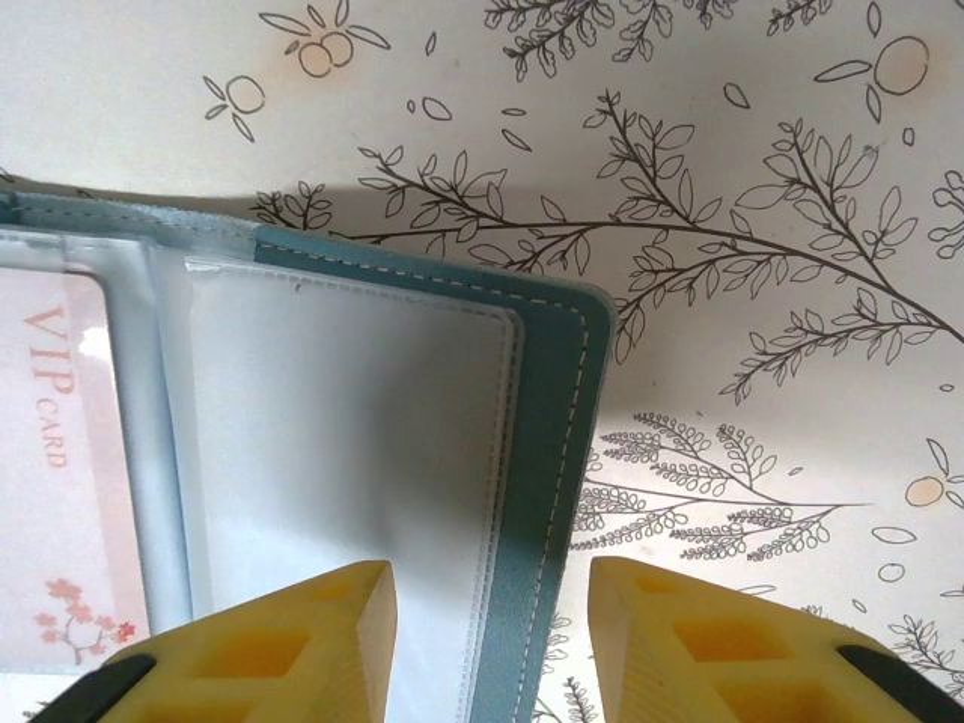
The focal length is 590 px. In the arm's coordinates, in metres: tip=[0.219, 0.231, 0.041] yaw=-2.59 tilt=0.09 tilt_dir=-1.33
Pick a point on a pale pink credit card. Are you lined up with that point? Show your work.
Pale pink credit card: pixel (71, 583)
Spot straight below the gripper: (491, 547)
Offset right in the image ≈ -0.083 m
Offset up in the image ≈ -0.013 m
Image right, in the arm's axes = (cos(yaw), sin(yaw)) = (cos(-2.59), sin(-2.59)) = (-0.852, -0.524)
Image up, in the arm's axes = (-sin(yaw), cos(yaw)) = (0.524, -0.852)
Move = offset right × image right + offset up × image up = -0.083 × (-0.852, -0.524) + (-0.013) × (0.524, -0.852) = (0.064, 0.055) m
Target = tip + move = (0.219, 0.231) + (0.064, 0.055) = (0.283, 0.286) m
Length of the move = √(0.064² + 0.055²) = 0.084 m
Lined up (within 0.02 m)? 0.084 ≥ 0.02, so no
